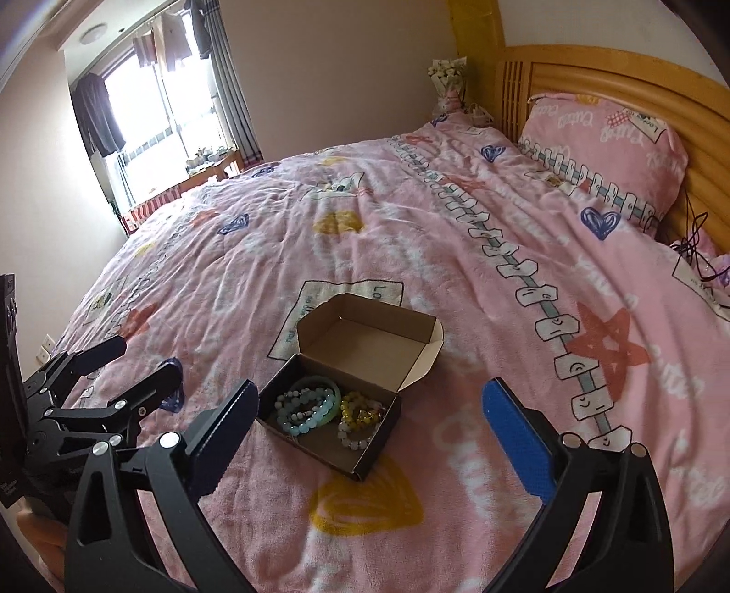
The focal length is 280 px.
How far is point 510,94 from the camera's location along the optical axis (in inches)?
37.89

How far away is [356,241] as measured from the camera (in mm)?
588

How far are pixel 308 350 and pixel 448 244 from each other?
326 mm

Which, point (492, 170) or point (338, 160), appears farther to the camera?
point (338, 160)

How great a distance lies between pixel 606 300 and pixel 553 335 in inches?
5.76

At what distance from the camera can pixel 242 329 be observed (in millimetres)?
445

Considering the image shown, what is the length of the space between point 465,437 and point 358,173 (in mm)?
844

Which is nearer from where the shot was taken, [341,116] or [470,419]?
[470,419]

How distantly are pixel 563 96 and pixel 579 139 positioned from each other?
0.729 feet

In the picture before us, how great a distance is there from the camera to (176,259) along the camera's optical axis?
712mm

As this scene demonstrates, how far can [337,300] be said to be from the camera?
0.424 meters

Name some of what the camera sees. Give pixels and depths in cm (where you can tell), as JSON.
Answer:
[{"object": "small brown cardboard box", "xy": [378, 446], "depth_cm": 26.7}, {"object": "white bead bracelet", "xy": [353, 436]}, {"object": "wooden headboard", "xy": [616, 76]}, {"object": "pink bedspread", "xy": [456, 227], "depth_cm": 54.5}, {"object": "yellow bead bracelet", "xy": [359, 409]}, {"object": "pink pillow", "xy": [603, 145]}]

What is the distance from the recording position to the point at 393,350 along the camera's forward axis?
36.7 centimetres

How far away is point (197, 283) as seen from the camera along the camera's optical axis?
600 millimetres

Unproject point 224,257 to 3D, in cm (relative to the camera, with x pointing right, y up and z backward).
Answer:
(-36.9, 10.2, -67.2)

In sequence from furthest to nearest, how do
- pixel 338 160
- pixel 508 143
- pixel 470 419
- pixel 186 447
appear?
pixel 338 160 → pixel 508 143 → pixel 470 419 → pixel 186 447

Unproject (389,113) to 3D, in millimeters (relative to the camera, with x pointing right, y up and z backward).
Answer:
(156, 1203, -1566)

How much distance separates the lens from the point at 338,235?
626mm
